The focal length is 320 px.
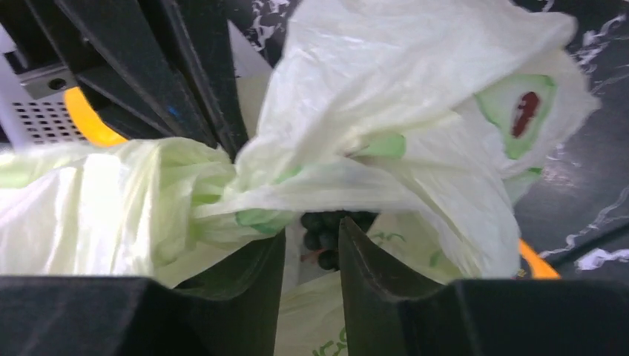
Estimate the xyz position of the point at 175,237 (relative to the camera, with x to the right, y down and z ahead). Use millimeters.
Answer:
(-39, 16, 90)

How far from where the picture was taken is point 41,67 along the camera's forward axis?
0.121 metres

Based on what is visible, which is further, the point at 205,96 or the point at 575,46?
the point at 575,46

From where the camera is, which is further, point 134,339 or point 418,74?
point 418,74

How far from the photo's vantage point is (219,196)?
100mm

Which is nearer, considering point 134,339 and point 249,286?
point 134,339

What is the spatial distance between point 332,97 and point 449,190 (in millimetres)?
54

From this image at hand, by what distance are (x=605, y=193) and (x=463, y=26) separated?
0.202m

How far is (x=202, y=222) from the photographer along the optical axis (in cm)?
9.6

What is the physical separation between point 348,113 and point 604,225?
0.788 ft

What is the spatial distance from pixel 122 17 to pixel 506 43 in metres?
0.125

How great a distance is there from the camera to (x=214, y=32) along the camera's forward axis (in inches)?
3.95

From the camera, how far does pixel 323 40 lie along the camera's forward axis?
11.3 cm

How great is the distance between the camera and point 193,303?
0.138 feet

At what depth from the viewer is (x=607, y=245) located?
229 millimetres

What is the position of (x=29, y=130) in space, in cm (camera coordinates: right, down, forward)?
(-32.0, -5.7, 35.6)

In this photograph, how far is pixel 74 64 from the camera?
109 mm
